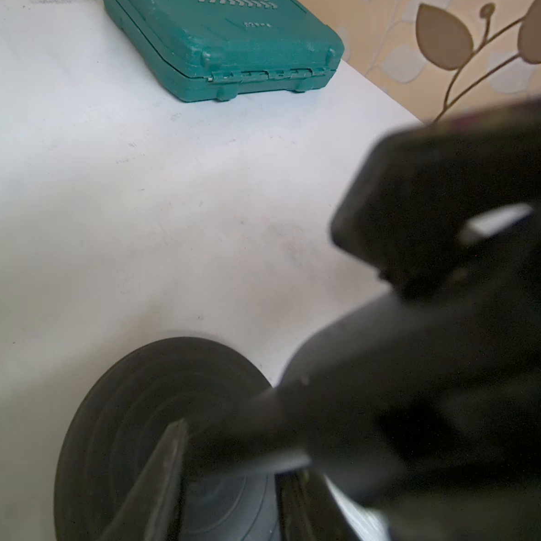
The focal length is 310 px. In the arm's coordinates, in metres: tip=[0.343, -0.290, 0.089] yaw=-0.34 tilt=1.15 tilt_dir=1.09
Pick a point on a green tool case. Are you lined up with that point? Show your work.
Green tool case: pixel (222, 44)
Where the gripper would land if lowered straight down: (187, 469)
Error right in the picture ≈ -0.008 m (measured in the arm's xy plane; from this camera angle, the point appears right of the landing spot)
Error up in the picture ≈ 0.306 m
Picture right, in the arm's axes = (cos(yaw), sin(yaw)) = (cos(-0.34), sin(-0.34)) = (0.943, -0.333)
Picture up, in the arm's axes = (-sin(yaw), cos(yaw)) = (0.333, 0.943)
Move = error right × picture right + error up × picture up = -0.008 × (0.943, -0.333) + 0.306 × (0.333, 0.943) = (0.094, 0.291) m
Goal = tip + move = (0.343, -0.290) + (0.094, 0.291) = (0.437, 0.001) m
Length of the move = √(0.094² + 0.291²) = 0.306 m
Lined up (within 0.02 m)? 0.306 ≥ 0.02, so no
